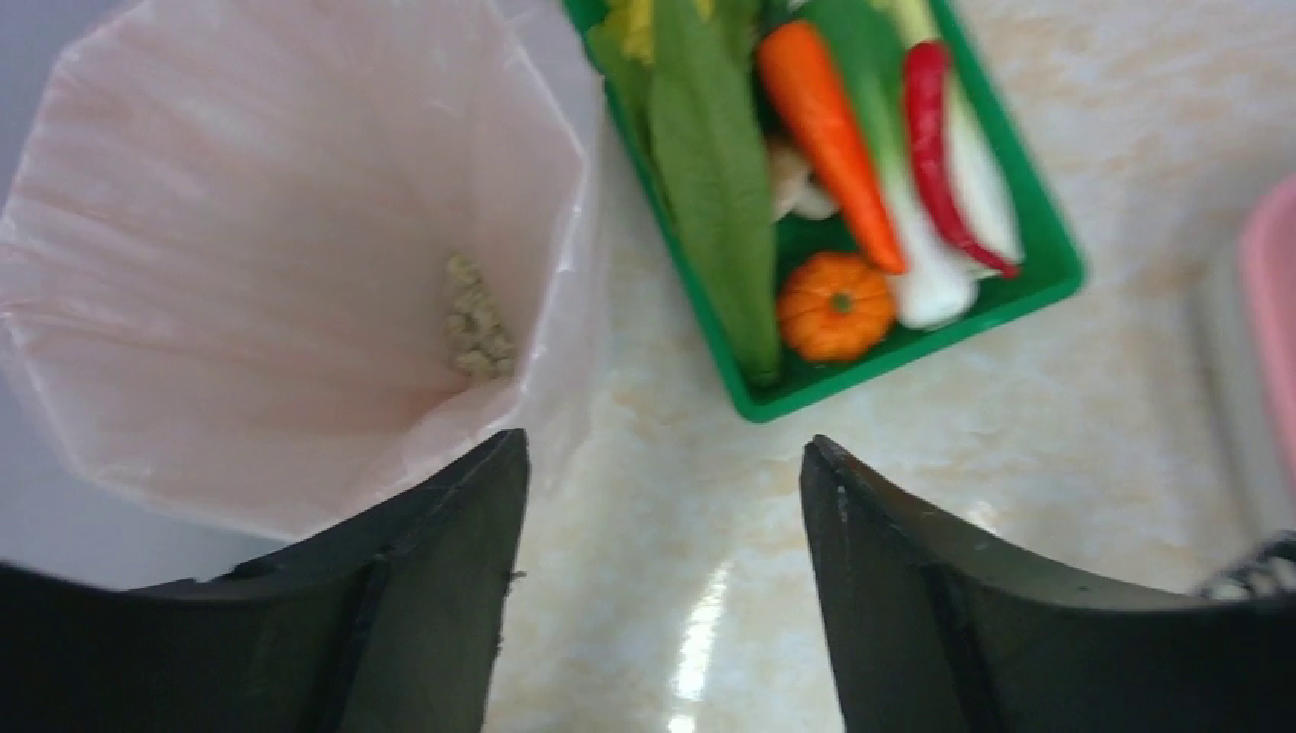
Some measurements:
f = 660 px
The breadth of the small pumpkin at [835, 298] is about 7.7 cm.
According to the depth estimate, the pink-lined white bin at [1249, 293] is 39.9 cm from the camera.
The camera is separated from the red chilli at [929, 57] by 41.3 cm.
